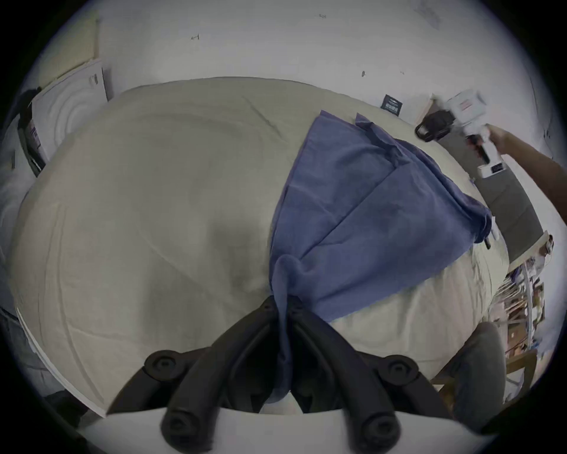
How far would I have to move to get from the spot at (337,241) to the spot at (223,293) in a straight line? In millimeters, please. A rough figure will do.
114mm

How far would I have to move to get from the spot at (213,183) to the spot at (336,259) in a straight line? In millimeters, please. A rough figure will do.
151mm

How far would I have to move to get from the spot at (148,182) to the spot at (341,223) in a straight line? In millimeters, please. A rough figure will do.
232mm

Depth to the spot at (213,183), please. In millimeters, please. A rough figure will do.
172mm

